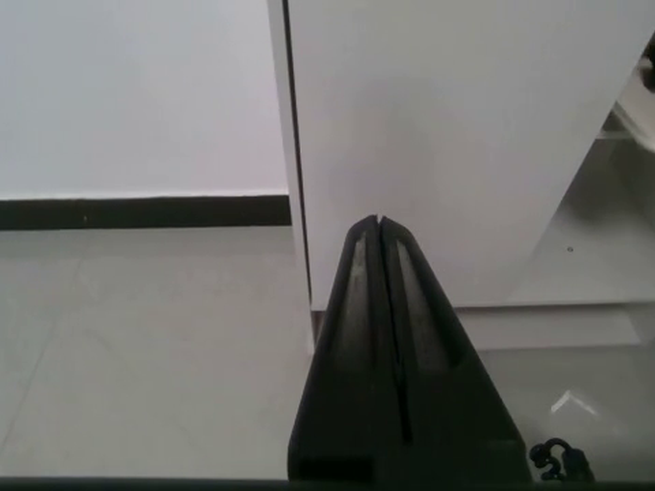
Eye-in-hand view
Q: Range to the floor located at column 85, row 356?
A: Approximately 72.2 centimeters.
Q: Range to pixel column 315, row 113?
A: Approximately 36.2 centimeters.
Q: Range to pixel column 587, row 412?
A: Approximately 65.6 centimeters.
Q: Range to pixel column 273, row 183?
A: Approximately 81.1 centimeters.
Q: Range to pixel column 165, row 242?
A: Approximately 85.3 centimeters.
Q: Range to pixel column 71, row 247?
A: Approximately 85.0 centimeters.
